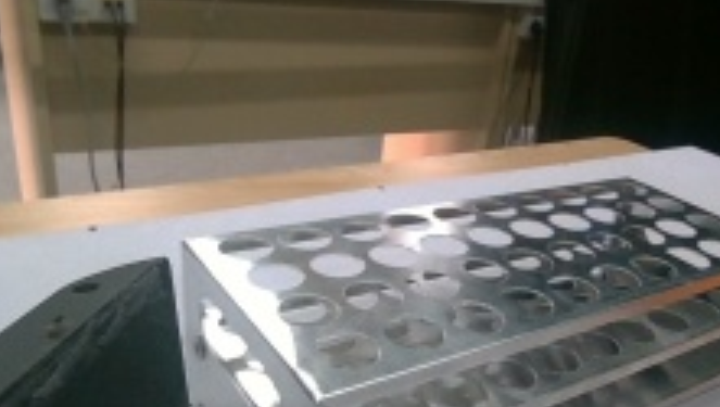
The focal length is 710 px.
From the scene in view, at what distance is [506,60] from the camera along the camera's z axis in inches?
77.57

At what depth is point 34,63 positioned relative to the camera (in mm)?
1508

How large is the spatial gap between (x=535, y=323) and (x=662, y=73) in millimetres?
1457

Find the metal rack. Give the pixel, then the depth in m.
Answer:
[483,353], 0.213 m

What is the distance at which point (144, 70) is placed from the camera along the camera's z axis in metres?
1.605

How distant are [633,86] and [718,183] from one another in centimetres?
99.5

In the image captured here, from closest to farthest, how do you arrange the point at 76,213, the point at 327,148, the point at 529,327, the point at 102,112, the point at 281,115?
1. the point at 529,327
2. the point at 76,213
3. the point at 102,112
4. the point at 281,115
5. the point at 327,148

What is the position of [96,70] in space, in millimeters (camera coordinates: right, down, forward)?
(-526, -266, 1550)

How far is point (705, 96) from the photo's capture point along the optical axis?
1.414 meters

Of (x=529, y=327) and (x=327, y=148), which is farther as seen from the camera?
(x=327, y=148)

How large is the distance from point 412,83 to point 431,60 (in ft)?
0.261

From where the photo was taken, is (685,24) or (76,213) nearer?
(76,213)

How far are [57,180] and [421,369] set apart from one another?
1.556 metres

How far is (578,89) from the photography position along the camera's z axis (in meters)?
1.593

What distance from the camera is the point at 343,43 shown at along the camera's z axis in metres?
1.798

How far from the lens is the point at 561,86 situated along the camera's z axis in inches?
63.65

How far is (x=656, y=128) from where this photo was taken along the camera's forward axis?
1.528 metres

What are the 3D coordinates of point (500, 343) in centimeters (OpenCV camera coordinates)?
(4.4, 4.4, 21.5)
